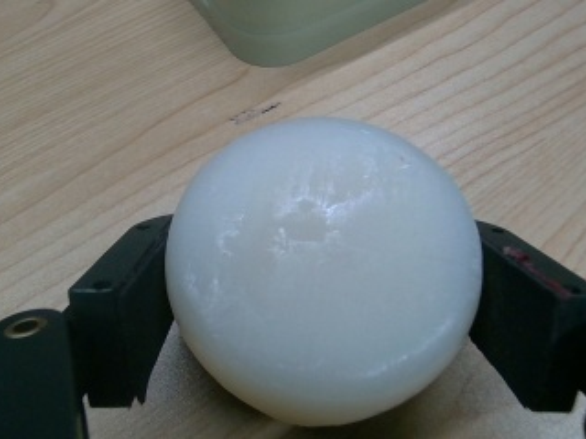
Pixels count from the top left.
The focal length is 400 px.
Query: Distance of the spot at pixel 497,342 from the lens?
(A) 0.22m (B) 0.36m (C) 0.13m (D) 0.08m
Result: D
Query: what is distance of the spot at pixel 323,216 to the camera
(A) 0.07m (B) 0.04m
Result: A
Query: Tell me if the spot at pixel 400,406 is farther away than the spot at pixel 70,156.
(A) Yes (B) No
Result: B
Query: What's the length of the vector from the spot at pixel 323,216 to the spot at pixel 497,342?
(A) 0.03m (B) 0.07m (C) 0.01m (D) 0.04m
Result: D
